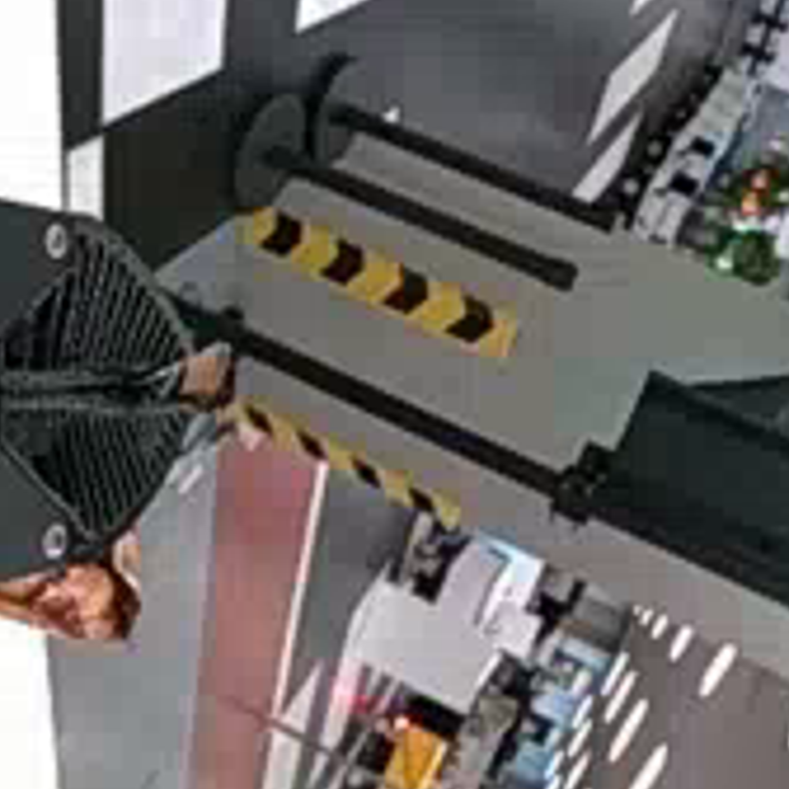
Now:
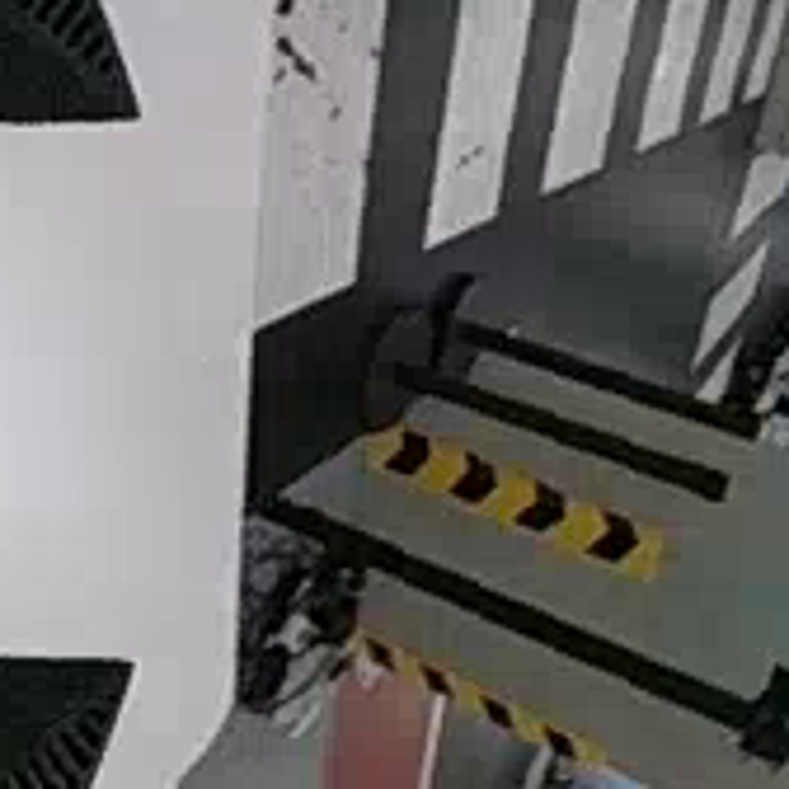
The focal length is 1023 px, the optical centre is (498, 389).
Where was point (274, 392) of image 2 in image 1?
[136, 179]
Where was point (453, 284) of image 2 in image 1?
[325, 67]
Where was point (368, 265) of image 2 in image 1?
[234, 50]
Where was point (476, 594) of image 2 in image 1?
[326, 375]
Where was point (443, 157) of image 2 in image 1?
out of view
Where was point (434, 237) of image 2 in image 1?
[305, 19]
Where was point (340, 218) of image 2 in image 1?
[203, 2]
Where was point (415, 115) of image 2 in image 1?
out of view
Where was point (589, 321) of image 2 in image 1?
[474, 100]
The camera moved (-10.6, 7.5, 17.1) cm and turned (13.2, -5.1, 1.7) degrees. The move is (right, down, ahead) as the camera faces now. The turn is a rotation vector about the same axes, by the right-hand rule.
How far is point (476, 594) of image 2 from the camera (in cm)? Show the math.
Match in image 1: (326, 375)
Lens distortion: small
Corrected for the turn = (326, 375) rotated by (-13.2, 5.1, -1.7) degrees = (419, 617)
Shift in x = 419 - 476 = -57 px
Pixels from centre = 419 - 498 = -79 px
Depth = (focal length × move right - pixels from centre × move ahead) / shift = (1023 × (-10.6) - (-79) × 17.1) / (-57) = (-10843.8 - (-1350.9)) / (-57) = -9492.9 / (-57) = 166.5 cm
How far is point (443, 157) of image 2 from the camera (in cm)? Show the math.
Match in image 1: out of view, so can't triangulate
Estimated depth ≈ 247.2 cm
